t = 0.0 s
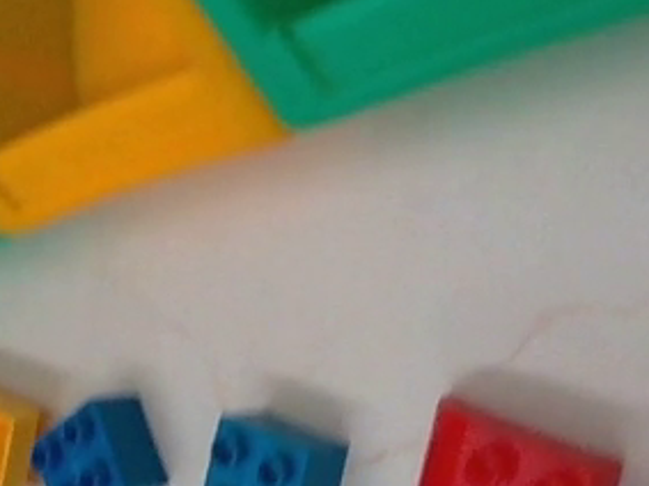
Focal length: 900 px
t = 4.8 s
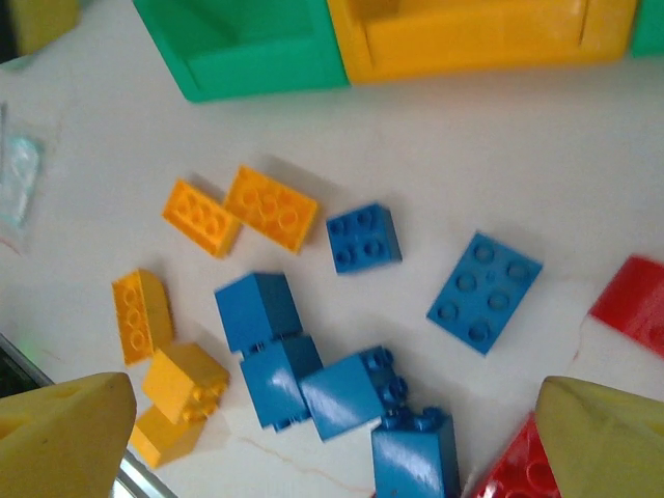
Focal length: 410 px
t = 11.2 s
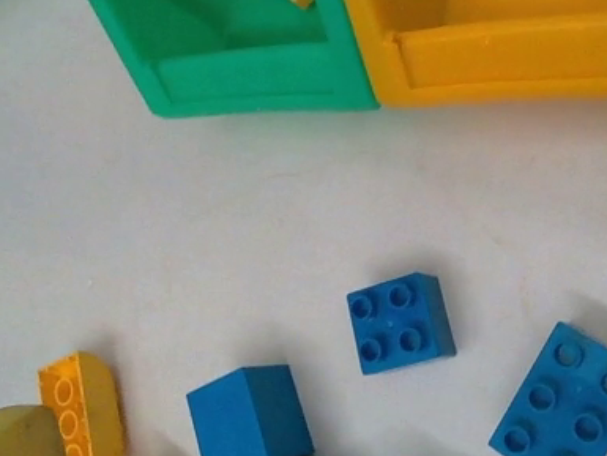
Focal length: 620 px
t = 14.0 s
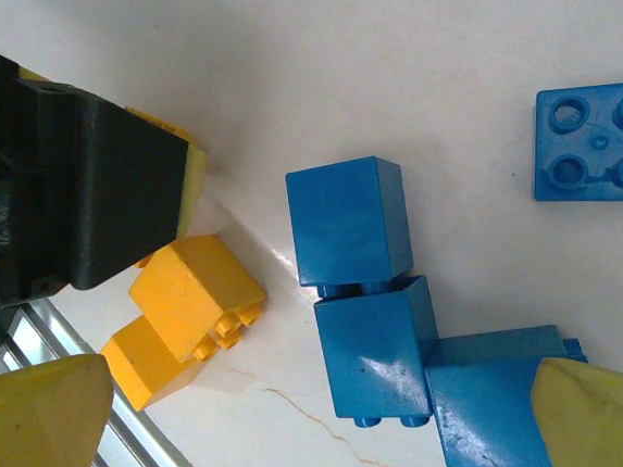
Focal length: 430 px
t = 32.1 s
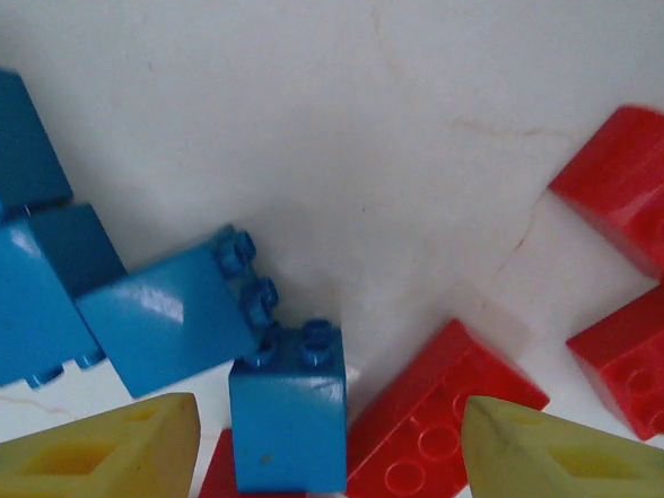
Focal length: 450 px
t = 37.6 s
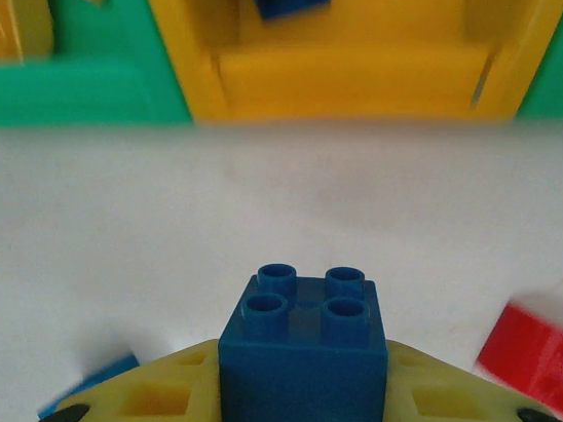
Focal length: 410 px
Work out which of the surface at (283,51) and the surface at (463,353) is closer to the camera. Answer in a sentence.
In the comparison between the surface at (283,51) and the surface at (463,353), the closer to the camera is the surface at (283,51).
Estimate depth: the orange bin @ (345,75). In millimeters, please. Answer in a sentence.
The orange bin @ (345,75) has a depth from the camera of 139 millimetres.
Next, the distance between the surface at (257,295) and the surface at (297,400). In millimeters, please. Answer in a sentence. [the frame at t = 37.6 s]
As the crow flies, the surface at (257,295) to the surface at (297,400) is 22 millimetres.
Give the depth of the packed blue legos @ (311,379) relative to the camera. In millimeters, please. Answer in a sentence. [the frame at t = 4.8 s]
Measured from the camera, the packed blue legos @ (311,379) is 206 millimetres away.
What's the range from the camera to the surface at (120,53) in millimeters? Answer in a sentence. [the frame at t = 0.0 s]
The camera sees the surface at (120,53) at a depth of 316 millimetres.
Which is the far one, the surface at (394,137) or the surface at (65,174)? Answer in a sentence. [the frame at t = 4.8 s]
Of the surface at (394,137) and the surface at (65,174), the more remote from the camera is the surface at (65,174).
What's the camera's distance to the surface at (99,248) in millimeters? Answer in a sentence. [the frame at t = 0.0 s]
Seen from the camera, the surface at (99,248) lies at a depth of 321 millimetres.
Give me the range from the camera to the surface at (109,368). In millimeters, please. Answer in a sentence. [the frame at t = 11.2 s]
The distance between the lens and the surface at (109,368) is 333 millimetres.
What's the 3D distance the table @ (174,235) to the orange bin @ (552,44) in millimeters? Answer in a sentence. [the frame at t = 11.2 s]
The vector from the table @ (174,235) to the orange bin @ (552,44) has a length of 208 millimetres.
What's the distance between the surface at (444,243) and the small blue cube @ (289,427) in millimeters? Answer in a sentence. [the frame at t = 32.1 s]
The 3D distance between the surface at (444,243) and the small blue cube @ (289,427) comes to 73 millimetres.
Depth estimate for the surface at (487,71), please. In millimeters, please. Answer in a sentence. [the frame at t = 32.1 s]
The camera sees the surface at (487,71) at a depth of 132 millimetres.
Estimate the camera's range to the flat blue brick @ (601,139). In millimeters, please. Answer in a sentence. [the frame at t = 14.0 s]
The z-distance from the camera to the flat blue brick @ (601,139) is 114 millimetres.
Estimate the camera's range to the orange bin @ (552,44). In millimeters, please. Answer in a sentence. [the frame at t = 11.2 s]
The depth at the orange bin @ (552,44) is 187 millimetres.
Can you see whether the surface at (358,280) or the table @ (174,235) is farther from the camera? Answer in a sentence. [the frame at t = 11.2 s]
Depth comparison of the surface at (358,280) and the table @ (174,235): the farther is the table @ (174,235).
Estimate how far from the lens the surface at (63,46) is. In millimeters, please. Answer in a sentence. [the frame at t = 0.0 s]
The camera's distance to the surface at (63,46) comes out to 316 millimetres.
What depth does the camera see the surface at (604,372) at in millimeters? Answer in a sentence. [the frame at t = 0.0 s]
From the lens, the surface at (604,372) is about 214 millimetres away.
